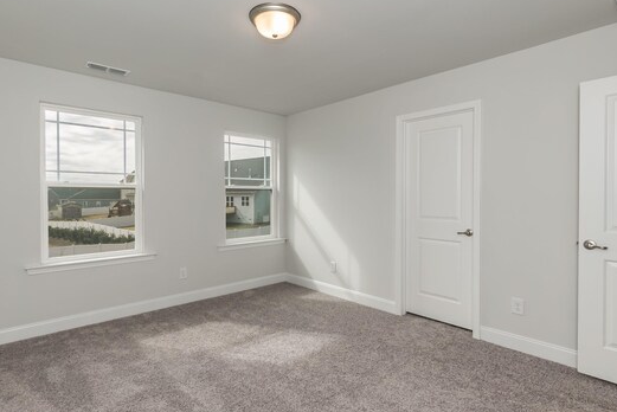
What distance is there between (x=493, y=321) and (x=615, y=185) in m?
1.42

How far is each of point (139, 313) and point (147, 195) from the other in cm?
127

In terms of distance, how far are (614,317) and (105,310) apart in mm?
4280

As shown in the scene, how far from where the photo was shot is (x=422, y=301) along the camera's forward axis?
3738 mm

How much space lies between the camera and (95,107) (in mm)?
3493

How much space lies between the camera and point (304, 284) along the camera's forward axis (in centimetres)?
491

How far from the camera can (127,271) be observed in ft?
12.3

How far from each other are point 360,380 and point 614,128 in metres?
2.42

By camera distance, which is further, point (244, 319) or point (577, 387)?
point (244, 319)

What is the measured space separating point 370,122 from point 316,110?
0.93m

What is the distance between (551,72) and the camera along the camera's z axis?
2776 millimetres

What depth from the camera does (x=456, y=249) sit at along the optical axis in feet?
11.4

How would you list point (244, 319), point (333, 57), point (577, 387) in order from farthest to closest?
point (244, 319), point (333, 57), point (577, 387)

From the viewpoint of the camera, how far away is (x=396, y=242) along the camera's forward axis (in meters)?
3.84

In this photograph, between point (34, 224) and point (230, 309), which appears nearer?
point (34, 224)

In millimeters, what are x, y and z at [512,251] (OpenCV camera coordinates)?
(1703, 383, 3019)

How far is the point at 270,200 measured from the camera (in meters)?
5.17

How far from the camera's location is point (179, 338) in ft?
10.4

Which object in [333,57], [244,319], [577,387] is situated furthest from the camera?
[244,319]

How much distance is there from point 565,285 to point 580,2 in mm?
1946

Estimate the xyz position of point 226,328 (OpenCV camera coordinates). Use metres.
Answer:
(-0.78, 1.17, 3.40)

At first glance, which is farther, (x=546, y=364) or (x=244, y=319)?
(x=244, y=319)

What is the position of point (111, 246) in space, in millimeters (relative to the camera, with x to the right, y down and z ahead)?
(-2097, 436, 3759)
